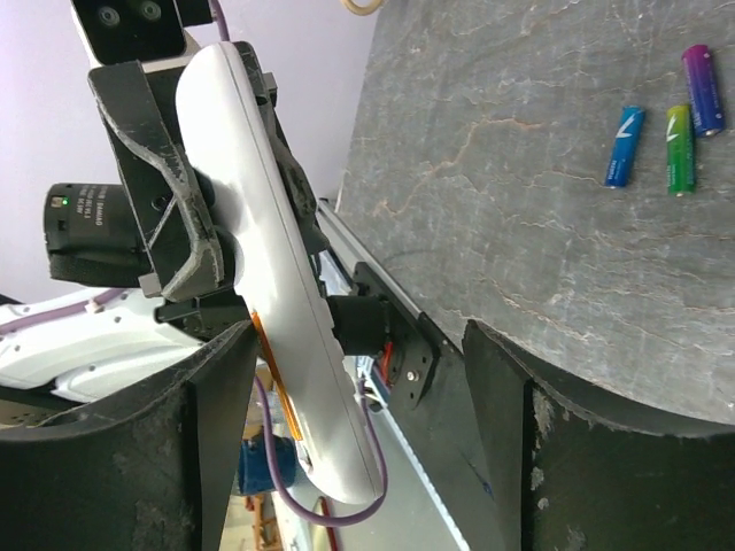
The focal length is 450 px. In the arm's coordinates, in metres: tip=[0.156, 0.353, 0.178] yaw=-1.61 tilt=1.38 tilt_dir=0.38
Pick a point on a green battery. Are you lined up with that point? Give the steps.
Green battery: at (680, 142)
Going straight down, the gripper lands at: (667, 343)
Error right in the picture ≈ 0.028 m
Error up in the picture ≈ 0.092 m
Picture right, in the arm's axes = (cos(yaw), sin(yaw)) = (cos(-1.61), sin(-1.61)) = (-0.039, -0.999)
Picture up, in the arm's axes = (-sin(yaw), cos(yaw)) = (0.999, -0.039)
Move = error right · picture right + error up · picture up = 0.028 · (-0.039, -0.999) + 0.092 · (0.999, -0.039) = (0.091, -0.032) m
Goal = tip + move = (0.156, 0.353) + (0.091, -0.032) = (0.247, 0.321) m
Distance to move = √(0.091² + (-0.032)²) = 0.096 m
Lined up (within 0.02 m)? 0.096 ≥ 0.02, so no
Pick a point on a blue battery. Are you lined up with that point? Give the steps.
Blue battery: at (632, 121)
Going straight down, the gripper lands at: (667, 343)
Error right in the picture ≈ 0.008 m (measured in the arm's xy plane; from this camera angle, the point appears left of the landing spot)
Error up in the picture ≈ 0.115 m
Picture right, in the arm's axes = (cos(yaw), sin(yaw)) = (cos(-1.61), sin(-1.61)) = (-0.039, -0.999)
Picture up, in the arm's axes = (-sin(yaw), cos(yaw)) = (0.999, -0.039)
Move = error right · picture right + error up · picture up = 0.008 · (-0.039, -0.999) + 0.115 · (0.999, -0.039) = (0.115, -0.012) m
Goal = tip + move = (0.156, 0.353) + (0.115, -0.012) = (0.271, 0.341) m
Distance to move = √(0.115² + (-0.012)²) = 0.116 m
Lined up (within 0.02 m)? 0.116 ≥ 0.02, so no
